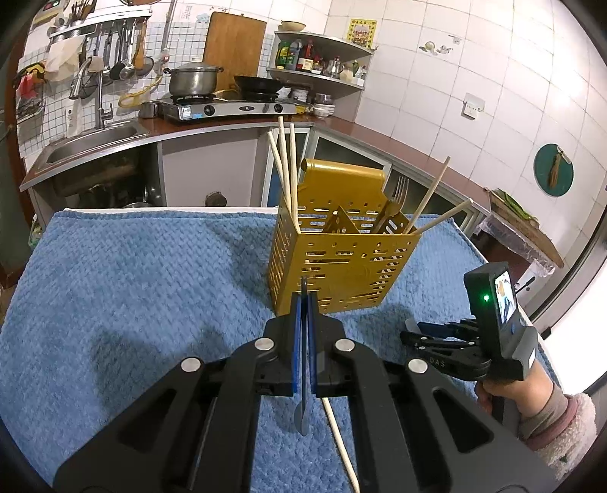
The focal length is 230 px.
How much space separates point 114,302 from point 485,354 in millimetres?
416

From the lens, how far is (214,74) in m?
0.85

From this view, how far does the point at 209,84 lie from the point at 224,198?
2.047ft

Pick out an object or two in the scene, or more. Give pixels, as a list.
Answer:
- grey spoon (302, 413)
- fork (397, 201)

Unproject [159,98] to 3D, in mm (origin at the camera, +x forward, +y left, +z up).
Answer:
(983, 838, 838)

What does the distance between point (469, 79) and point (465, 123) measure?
1.107ft

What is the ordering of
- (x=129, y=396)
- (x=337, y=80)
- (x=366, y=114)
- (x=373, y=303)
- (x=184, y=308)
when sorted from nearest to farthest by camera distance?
(x=129, y=396), (x=184, y=308), (x=373, y=303), (x=337, y=80), (x=366, y=114)

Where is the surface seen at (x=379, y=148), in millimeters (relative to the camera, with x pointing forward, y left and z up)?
(1101, -394, 483)

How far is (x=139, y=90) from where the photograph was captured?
85.4 cm

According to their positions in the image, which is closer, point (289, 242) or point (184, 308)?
point (289, 242)

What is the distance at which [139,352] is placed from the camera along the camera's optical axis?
0.613ft

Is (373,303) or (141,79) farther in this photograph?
(141,79)

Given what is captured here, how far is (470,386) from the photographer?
8.84 inches

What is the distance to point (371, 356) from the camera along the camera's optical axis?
72 mm

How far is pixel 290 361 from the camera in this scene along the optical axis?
0.242 feet

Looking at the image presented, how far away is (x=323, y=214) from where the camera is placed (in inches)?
11.19

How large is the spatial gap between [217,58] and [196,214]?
1.33m

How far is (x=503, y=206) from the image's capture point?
36.77 inches
